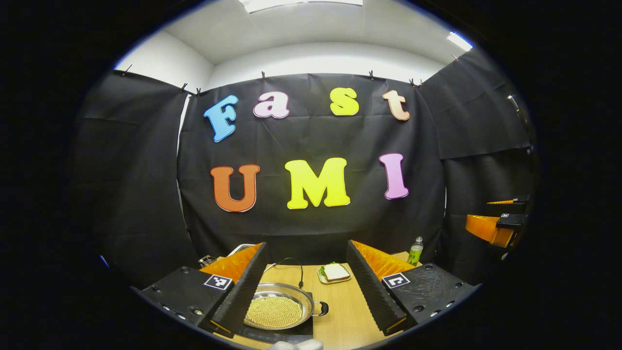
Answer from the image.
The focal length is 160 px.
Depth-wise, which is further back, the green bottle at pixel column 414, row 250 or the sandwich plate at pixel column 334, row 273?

sandwich plate

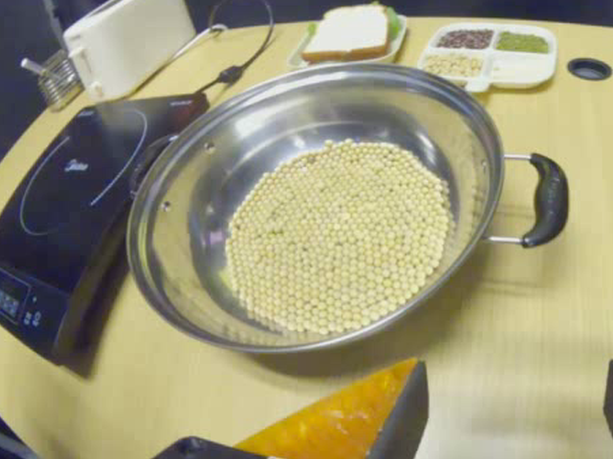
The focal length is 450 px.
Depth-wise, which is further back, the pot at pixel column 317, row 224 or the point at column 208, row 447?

pot at pixel column 317, row 224

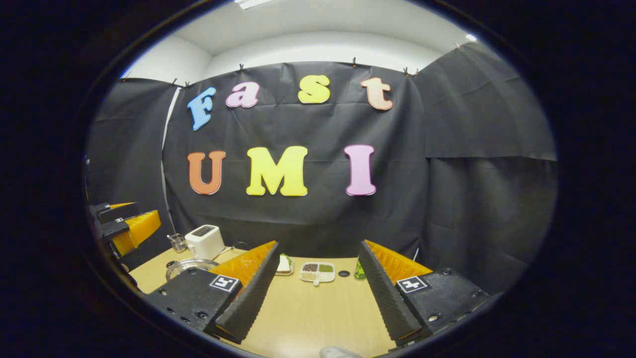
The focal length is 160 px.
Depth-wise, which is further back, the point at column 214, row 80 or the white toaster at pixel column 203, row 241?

point at column 214, row 80

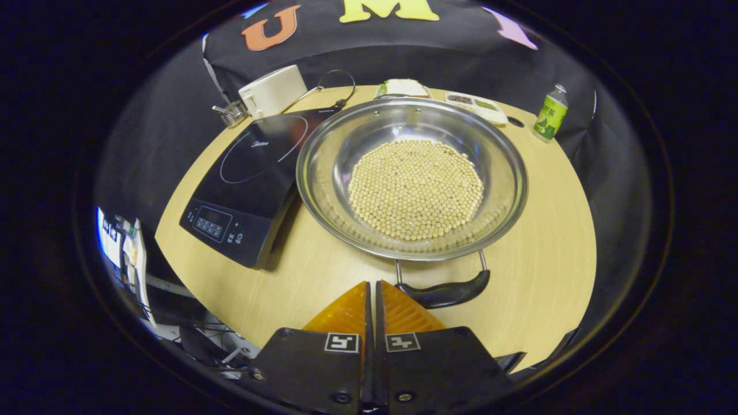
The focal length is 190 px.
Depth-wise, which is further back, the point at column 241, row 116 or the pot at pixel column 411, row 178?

point at column 241, row 116

